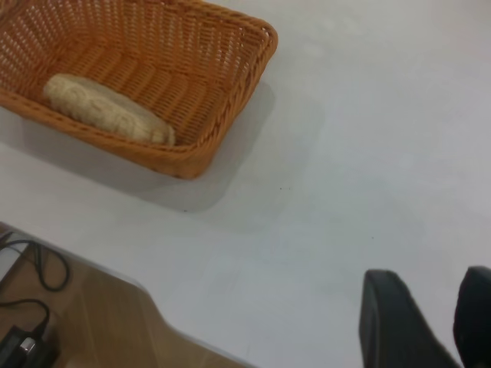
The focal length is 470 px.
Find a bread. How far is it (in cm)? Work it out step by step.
Position in the image: (80, 99)
Endpoints: (46, 85), (174, 136)
Apparent size = √((174 − 46)² + (136 − 85)²) = 138 px
Real size ≈ 13.7 cm
Distance = focal length × real size / apparent size = 470 × 13.7 / 138 = 46.7 cm
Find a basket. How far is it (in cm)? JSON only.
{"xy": [188, 59], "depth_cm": 54.4}
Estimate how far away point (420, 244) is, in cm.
46.0
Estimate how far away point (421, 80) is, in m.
0.58
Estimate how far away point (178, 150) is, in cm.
40.0
